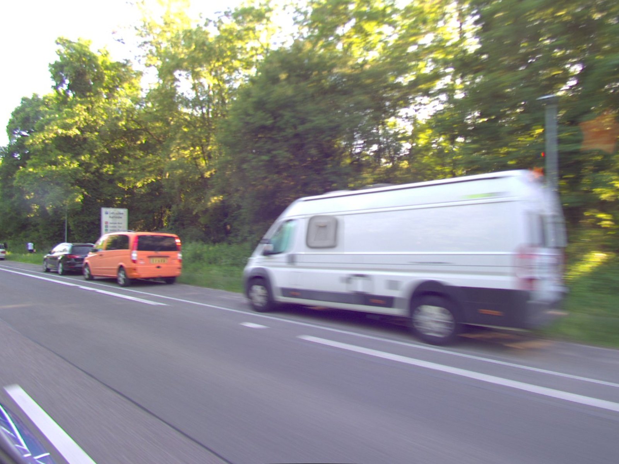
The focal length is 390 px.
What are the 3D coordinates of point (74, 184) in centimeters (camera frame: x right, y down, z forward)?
(-2179, -428, 3618)

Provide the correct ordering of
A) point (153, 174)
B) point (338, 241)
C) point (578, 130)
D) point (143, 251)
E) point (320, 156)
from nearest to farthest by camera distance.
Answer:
1. point (338, 241)
2. point (578, 130)
3. point (143, 251)
4. point (320, 156)
5. point (153, 174)

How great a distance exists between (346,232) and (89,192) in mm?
36507

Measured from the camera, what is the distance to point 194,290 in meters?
12.7

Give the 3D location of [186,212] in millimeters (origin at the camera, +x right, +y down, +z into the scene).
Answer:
(-10952, -1738, 34605)

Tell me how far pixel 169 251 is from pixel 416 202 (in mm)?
10214

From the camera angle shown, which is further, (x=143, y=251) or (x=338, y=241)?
(x=143, y=251)

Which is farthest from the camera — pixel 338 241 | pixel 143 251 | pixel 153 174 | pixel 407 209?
pixel 153 174

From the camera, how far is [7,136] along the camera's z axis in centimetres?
4143

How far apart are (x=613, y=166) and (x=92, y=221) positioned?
127ft

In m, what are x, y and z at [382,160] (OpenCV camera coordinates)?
(2.93, -2.78, 15.43)

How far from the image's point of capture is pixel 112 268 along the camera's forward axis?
13.5m

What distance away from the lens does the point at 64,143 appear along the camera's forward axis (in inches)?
1425

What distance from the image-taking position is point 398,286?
6.05 m

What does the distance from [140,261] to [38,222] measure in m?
47.3

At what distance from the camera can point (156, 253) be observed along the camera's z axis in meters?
13.3

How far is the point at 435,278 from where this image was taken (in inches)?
225

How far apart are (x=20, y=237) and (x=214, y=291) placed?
173ft

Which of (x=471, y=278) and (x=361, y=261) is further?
(x=361, y=261)

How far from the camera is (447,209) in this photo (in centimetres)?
572

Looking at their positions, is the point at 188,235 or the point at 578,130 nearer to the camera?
the point at 578,130

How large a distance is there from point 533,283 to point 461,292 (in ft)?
2.98

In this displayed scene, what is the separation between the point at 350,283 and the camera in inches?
263
